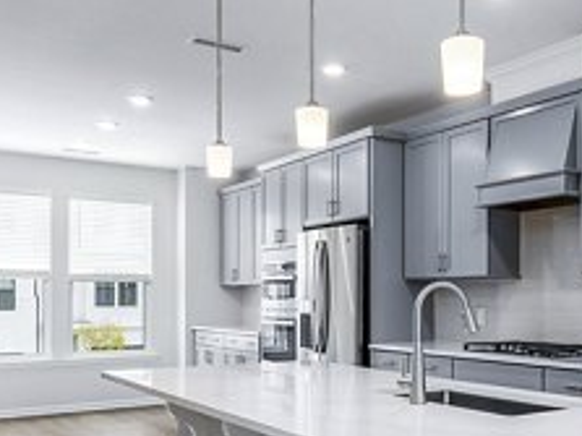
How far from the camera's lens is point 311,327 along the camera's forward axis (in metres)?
5.77

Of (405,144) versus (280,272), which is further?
(280,272)

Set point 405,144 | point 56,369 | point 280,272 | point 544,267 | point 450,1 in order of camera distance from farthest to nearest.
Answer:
point 56,369 > point 280,272 > point 405,144 > point 544,267 > point 450,1

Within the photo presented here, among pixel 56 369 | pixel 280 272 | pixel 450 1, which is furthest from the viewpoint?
pixel 56 369

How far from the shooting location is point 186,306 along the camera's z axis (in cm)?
841

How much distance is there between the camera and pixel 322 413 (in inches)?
79.3

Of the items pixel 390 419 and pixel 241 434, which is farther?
pixel 241 434

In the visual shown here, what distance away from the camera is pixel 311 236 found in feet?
19.4

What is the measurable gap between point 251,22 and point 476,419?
2.94 m

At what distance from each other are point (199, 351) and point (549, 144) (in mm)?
5109

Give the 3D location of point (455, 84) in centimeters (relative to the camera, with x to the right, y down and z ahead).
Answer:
(50, -39, 226)

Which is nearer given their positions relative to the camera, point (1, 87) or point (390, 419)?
point (390, 419)

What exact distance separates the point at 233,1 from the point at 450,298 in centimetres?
254

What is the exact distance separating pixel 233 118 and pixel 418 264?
2.15 metres

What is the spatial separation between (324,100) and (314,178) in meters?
0.67

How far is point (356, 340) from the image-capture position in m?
5.21

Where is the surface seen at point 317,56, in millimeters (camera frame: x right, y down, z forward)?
(188, -973, 4774)

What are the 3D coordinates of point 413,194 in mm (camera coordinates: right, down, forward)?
(894, -158, 5334)

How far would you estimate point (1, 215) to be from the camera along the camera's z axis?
25.9ft

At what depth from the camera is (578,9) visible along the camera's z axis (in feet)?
12.4

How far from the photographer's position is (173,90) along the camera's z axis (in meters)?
5.65

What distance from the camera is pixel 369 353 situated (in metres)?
5.19

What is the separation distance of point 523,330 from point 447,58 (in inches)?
116
